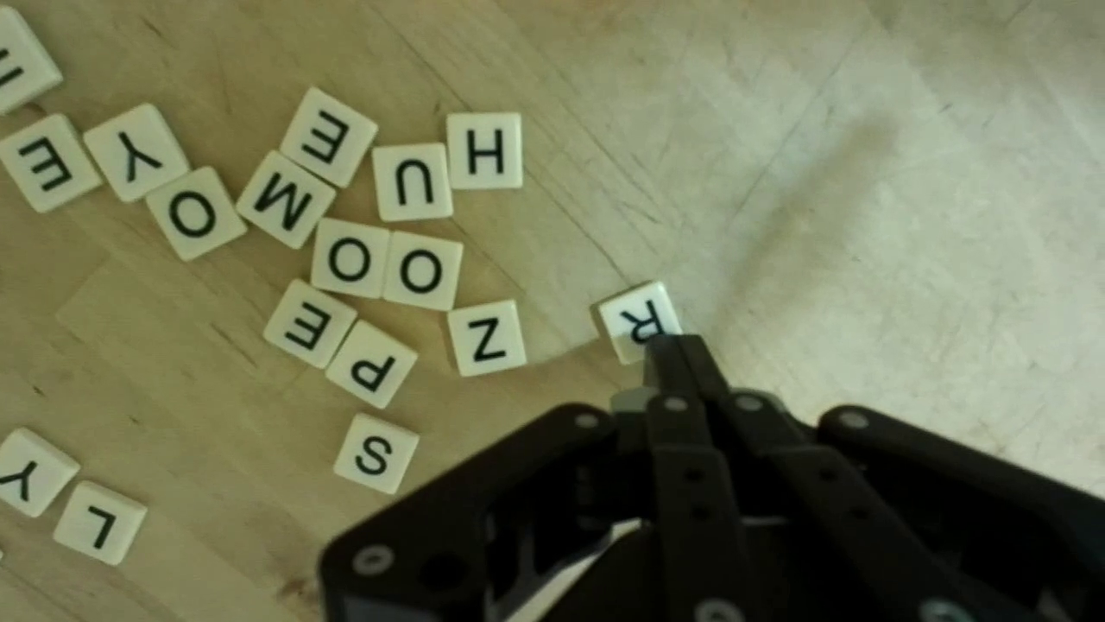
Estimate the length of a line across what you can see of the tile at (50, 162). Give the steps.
Physical span ≈ 1.9 cm
Opposite edges: (15, 182), (82, 146)
Span in pixels = √((82 − 15)² + (182 − 146)²) = 76 px
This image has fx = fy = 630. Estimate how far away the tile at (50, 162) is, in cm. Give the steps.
Distance = focal length × physical span / span in pixels = 630 × 1.9 / 76 = 15.8 cm
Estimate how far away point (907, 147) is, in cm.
17.3
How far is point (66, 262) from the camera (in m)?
0.17
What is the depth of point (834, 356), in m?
0.18
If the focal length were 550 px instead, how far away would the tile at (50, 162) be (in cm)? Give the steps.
Distance = focal length × physical span / span in pixels = 550 × 1.9 / 76 = 13.8 cm
